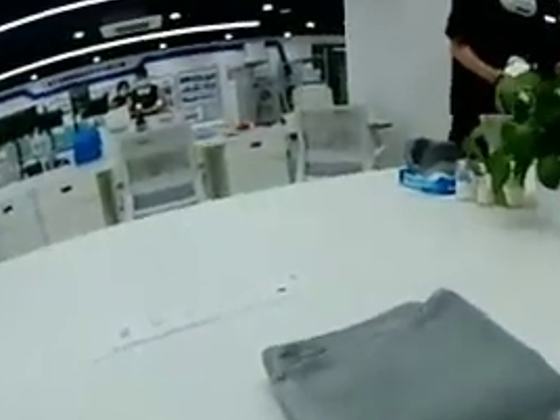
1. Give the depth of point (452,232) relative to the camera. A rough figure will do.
70 centimeters
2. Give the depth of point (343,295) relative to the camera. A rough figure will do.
52 centimeters
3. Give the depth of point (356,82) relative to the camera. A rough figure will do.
391 centimeters
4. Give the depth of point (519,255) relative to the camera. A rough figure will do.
58 centimeters
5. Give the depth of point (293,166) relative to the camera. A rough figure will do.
299 centimeters
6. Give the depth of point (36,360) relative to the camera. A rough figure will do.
47 centimeters
